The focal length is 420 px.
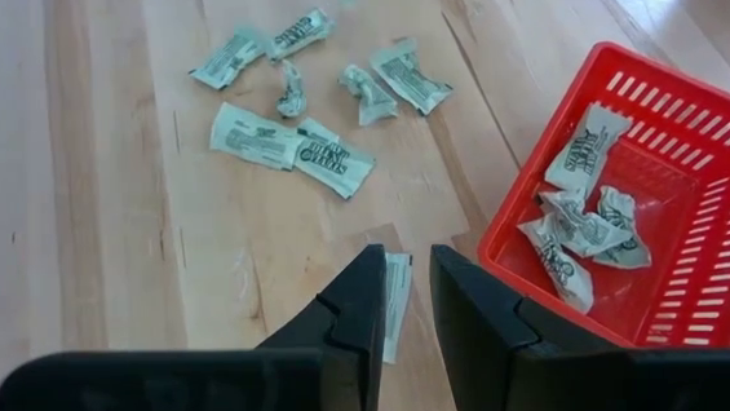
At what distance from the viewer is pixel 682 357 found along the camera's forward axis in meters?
0.036

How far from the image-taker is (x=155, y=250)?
10.31 inches

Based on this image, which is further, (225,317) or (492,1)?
(492,1)

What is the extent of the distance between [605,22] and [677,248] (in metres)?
0.174

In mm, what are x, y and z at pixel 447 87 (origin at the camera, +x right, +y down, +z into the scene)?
(57, -82, 289)

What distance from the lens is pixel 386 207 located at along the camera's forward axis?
262mm

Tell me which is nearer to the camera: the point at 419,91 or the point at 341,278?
the point at 341,278

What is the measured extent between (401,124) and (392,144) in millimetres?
16

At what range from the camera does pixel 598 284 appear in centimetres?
23.4

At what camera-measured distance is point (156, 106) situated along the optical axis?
0.300m

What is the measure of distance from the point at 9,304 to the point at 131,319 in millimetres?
76

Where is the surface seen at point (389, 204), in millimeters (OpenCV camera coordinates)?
(16, -1, 263)

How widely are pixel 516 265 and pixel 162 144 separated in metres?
0.242

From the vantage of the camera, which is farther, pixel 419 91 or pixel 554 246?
pixel 419 91

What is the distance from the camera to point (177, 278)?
255 mm

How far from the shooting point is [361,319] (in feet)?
0.222

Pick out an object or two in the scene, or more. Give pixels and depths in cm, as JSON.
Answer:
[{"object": "red bin", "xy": [658, 186], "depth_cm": 25.4}, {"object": "packets", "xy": [288, 140], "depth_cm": 28.0}]

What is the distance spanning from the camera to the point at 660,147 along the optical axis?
0.834 ft
